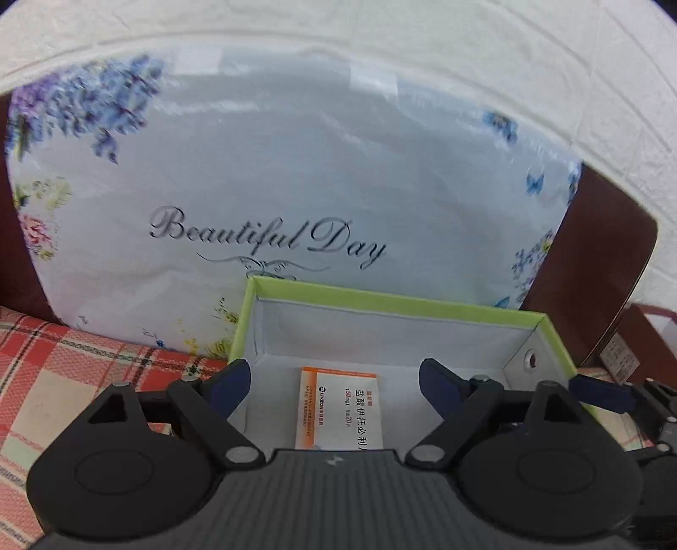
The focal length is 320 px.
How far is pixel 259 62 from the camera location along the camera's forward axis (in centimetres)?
14.5

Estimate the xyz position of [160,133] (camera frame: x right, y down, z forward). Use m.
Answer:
(-0.109, -0.096, 0.160)

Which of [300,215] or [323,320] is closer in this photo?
[300,215]

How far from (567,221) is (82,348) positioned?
1.546ft

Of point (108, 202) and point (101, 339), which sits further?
point (101, 339)

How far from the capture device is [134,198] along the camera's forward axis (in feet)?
0.598

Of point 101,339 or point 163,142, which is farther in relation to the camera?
point 101,339

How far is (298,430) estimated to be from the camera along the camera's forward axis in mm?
216

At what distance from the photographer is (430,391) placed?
12.5 centimetres

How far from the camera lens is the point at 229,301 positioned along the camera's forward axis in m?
0.244

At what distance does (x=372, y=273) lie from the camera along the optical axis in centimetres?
23.4

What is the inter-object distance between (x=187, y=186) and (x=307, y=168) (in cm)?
8.0

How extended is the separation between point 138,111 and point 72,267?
157mm

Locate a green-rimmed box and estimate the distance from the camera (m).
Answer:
(393, 300), 0.241 m

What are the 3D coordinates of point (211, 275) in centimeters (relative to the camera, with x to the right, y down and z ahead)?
(-9.3, -0.8, 22.7)

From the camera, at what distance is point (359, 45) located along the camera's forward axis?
6.19 inches

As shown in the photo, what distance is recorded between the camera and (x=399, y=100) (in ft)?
0.531

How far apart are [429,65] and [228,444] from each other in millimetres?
228

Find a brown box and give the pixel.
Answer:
(638, 338)
